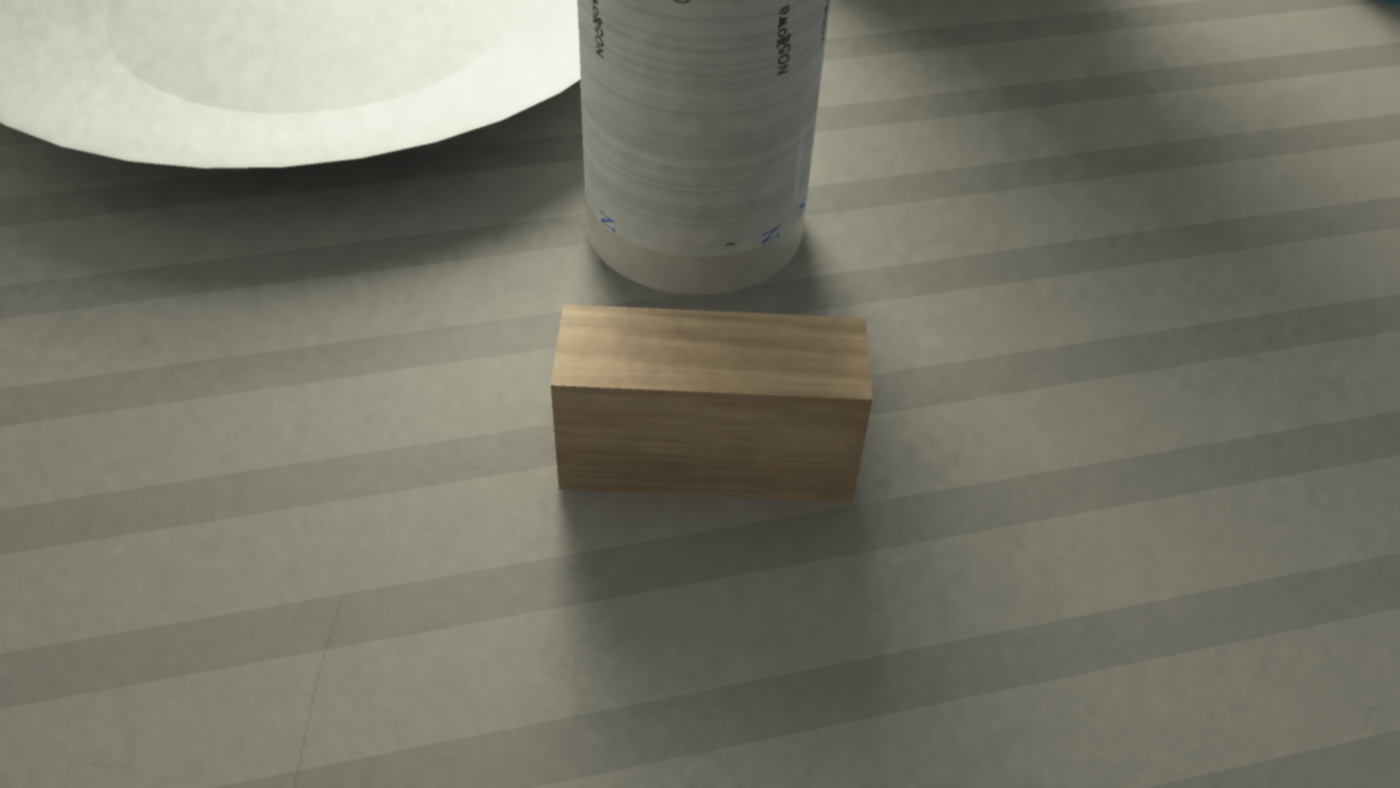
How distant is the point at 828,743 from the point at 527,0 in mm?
326

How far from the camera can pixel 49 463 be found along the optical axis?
1.075 ft

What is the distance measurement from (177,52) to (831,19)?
0.247m

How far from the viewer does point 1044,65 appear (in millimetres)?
477

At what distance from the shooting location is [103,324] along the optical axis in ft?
1.194

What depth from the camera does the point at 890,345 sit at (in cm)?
36.9

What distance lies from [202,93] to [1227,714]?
1.239 ft

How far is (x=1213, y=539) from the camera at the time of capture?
32.3 centimetres

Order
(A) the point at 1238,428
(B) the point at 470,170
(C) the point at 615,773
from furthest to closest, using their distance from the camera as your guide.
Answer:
(B) the point at 470,170, (A) the point at 1238,428, (C) the point at 615,773

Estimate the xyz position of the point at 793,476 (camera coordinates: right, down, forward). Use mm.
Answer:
(24, 21, 320)

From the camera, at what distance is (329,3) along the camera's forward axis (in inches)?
19.05

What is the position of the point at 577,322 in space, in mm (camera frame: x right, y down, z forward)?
(-31, -18, 314)

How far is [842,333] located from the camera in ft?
1.030

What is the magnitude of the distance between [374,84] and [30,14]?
0.132m

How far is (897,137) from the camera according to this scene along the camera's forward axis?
442 mm

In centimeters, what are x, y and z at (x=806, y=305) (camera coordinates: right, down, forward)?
(3.2, -2.7, 37.9)

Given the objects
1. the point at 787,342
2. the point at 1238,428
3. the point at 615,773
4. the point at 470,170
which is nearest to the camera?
the point at 615,773

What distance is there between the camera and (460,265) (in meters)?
0.387

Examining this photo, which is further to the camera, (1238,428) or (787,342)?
(1238,428)

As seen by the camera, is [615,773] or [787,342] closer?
[615,773]

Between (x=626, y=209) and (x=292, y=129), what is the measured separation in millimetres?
130

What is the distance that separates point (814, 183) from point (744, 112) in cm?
9.0

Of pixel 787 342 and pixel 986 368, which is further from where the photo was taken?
pixel 986 368
